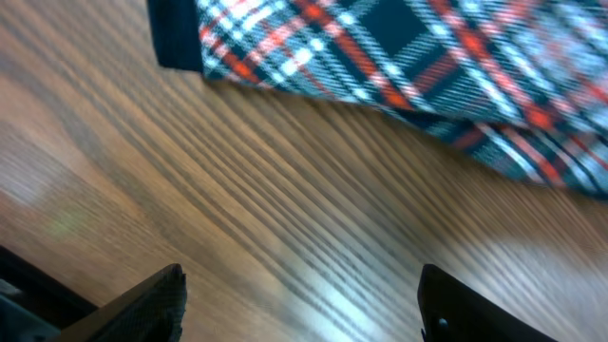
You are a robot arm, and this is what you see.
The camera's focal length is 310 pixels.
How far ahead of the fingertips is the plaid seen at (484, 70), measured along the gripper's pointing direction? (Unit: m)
0.051 m.

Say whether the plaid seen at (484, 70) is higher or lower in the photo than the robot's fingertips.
Higher.

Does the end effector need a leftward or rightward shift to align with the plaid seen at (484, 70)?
Right.

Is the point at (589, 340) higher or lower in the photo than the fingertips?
Lower.

